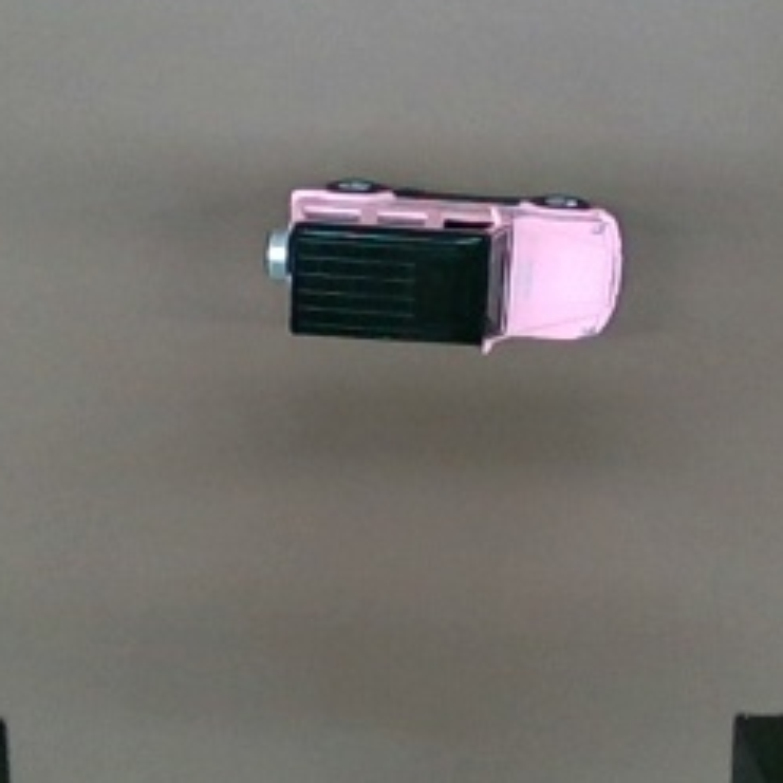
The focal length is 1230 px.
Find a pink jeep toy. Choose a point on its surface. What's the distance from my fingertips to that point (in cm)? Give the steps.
Where the fingertips would meet: at (373, 741), depth ≈ 16.4 cm
Pink jeep toy: at (401, 264), depth ≈ 41.0 cm
Forward = object depth − fingertip depth = 41.0 − 16.4 = 24.6 cm
Right of the fingertips ≈ -0.6 cm
Down from the fingertips ≈ -6.6 cm
Distance = √(forward² + right² + down²) = √(24.6² + (-0.6)² + (-6.6)²) = 25.5 cm
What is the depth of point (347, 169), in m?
0.477
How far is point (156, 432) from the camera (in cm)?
50.9
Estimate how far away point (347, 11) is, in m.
0.461
